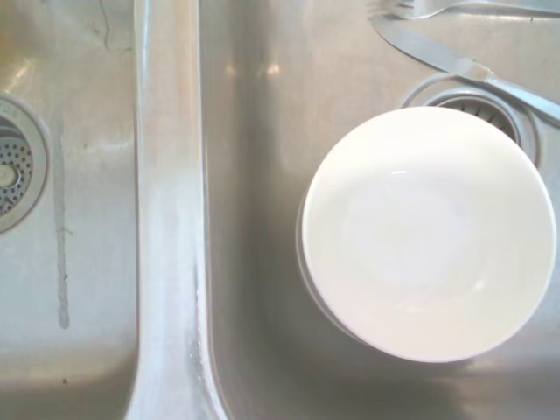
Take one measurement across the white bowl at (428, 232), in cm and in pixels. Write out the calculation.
True span ≈ 15.4 cm
Opposite edges: (428, 107), (428, 361)
Span in pixels = 361 − 107 = 254 px
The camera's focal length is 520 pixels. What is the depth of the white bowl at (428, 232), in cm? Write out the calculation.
Distance from the camera = focal length × true span / span in pixels = 520 × 15.4 / 254 = 31.5 cm
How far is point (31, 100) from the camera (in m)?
0.446
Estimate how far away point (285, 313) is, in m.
0.440
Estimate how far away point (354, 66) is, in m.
0.448
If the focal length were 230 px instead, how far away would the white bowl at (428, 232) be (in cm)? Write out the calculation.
Distance from the camera = focal length × true span / span in pixels = 230 × 15.4 / 254 = 13.9 cm
